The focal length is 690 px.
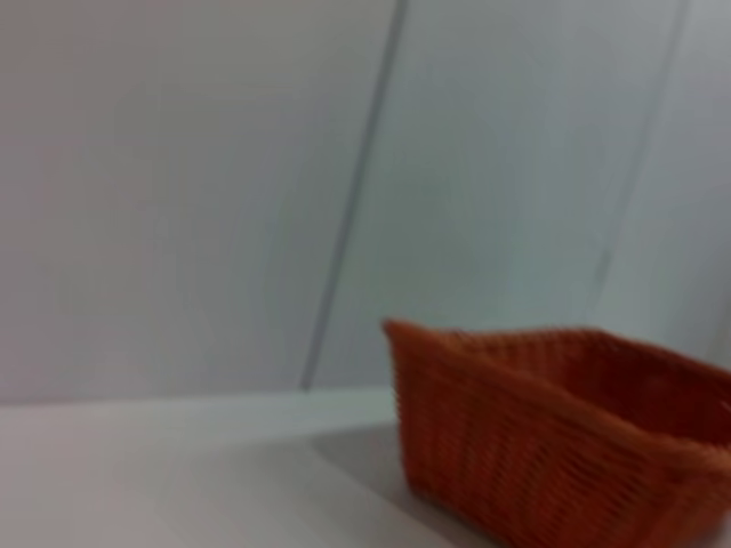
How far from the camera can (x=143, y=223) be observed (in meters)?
0.44

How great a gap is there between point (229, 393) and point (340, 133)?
21.5 cm

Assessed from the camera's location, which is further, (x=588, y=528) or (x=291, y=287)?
(x=291, y=287)

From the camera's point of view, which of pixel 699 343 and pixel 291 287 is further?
pixel 699 343

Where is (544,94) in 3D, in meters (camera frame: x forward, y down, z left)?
(0.630, -0.165, -0.168)

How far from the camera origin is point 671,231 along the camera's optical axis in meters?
0.82

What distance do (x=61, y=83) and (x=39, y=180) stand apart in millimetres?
55

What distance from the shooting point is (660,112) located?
2.402 feet

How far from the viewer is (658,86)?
716mm

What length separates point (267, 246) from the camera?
511 mm

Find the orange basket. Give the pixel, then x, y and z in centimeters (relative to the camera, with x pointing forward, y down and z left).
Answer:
(560, 440), at (38.1, 8.9, -11.0)

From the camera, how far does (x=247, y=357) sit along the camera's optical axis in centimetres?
53.1

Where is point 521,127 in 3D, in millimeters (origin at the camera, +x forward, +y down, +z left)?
(626, -134, -146)

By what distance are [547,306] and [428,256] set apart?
7.18 inches

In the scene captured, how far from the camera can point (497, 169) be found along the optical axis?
0.62m

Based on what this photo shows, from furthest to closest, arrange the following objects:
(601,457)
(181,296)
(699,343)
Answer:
(699,343) > (181,296) > (601,457)

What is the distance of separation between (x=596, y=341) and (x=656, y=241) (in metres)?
0.20

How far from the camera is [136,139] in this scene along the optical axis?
421 mm
